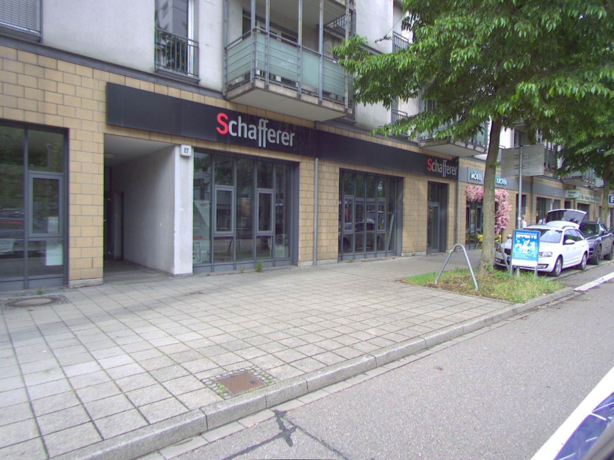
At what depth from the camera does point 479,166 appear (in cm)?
1864

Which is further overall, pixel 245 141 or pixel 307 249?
pixel 307 249

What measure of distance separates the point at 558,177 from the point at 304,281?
25829mm

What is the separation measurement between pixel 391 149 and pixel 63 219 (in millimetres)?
10423

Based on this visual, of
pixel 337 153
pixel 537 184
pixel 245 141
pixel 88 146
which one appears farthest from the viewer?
pixel 537 184

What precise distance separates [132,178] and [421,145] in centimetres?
1061

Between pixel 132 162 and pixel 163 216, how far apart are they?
270cm

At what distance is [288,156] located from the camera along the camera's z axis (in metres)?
10.7

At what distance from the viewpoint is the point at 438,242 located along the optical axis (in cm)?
1715

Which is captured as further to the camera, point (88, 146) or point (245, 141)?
point (245, 141)

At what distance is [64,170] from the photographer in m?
7.39

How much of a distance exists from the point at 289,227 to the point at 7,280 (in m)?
6.89

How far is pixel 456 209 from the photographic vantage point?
17.3 metres

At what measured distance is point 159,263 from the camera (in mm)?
9386

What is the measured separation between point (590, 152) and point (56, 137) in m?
24.7

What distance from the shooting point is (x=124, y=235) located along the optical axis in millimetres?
11446

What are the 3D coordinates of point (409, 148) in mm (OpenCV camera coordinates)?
(3926, -3012, 14679)

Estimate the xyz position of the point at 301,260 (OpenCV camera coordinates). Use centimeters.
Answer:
(-17, 84, 1115)

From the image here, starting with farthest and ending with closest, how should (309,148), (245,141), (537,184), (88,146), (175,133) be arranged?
(537,184), (309,148), (245,141), (175,133), (88,146)

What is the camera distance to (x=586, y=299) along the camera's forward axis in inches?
320

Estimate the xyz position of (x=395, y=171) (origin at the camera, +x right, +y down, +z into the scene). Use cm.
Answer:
(327, -209, 1416)

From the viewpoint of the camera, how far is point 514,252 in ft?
32.0

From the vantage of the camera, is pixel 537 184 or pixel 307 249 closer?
pixel 307 249
